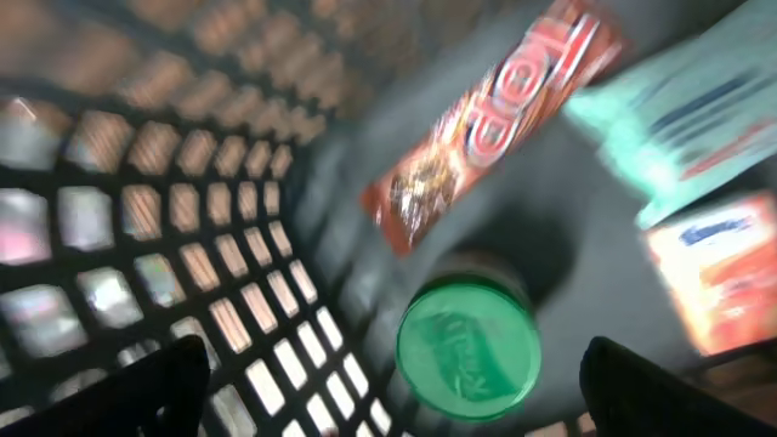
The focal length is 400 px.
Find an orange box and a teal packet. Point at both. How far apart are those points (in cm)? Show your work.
Orange box: pixel (716, 262), depth ~ 19.9 cm
Teal packet: pixel (680, 109), depth ~ 19.8 cm
Offset across the image ~ 8.0 cm
Depth offset = 19.9 - 19.8 = 0.1 cm
Total distance = sqrt(offset across the image**2 + depth offset**2) = sqrt(8.0**2 + 0.1**2) = 8.0 cm
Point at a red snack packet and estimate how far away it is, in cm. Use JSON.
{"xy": [493, 121], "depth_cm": 22.3}
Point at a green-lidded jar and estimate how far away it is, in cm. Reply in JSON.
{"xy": [469, 342], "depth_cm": 17.6}
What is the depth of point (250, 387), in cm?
18.7
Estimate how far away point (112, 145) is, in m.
0.152
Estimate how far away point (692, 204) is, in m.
0.205
